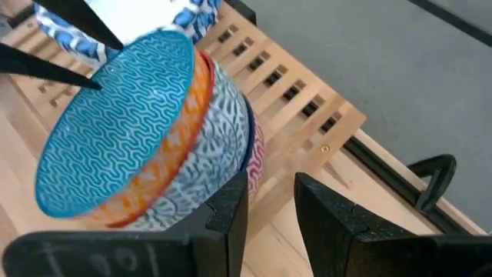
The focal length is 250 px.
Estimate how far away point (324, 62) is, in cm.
130.2
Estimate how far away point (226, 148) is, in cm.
14.2
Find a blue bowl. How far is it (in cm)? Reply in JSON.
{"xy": [117, 119], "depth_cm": 15.5}
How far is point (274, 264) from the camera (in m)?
0.390
